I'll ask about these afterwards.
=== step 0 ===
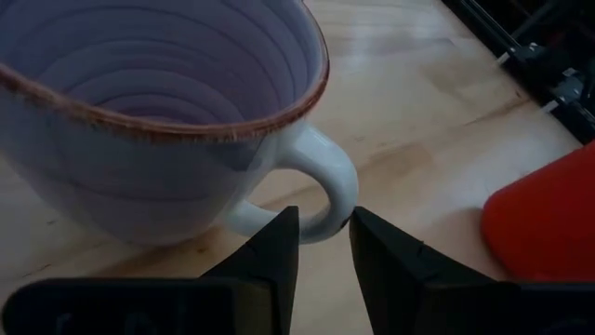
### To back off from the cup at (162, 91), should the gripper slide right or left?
right

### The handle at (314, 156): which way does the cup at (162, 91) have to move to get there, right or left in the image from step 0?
right

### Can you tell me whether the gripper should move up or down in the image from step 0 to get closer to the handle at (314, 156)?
up

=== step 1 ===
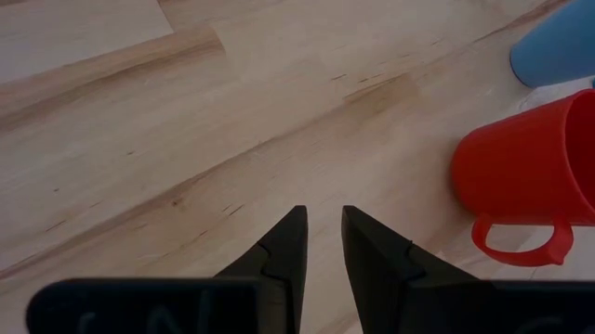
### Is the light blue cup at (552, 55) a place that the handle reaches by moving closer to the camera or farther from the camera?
farther

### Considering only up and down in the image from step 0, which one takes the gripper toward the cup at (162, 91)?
up

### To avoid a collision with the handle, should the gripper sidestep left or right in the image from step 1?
left

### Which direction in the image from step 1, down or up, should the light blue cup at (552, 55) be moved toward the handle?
down

